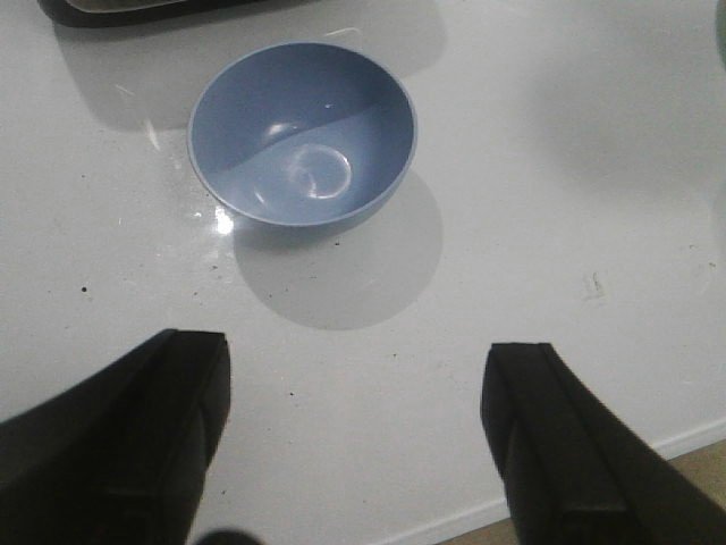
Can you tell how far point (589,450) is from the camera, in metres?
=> 0.081
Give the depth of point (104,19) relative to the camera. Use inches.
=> 16.3
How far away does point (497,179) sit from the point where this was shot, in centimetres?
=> 37.9
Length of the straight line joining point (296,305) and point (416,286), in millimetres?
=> 75
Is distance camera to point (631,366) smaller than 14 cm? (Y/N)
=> N
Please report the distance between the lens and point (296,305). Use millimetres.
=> 339
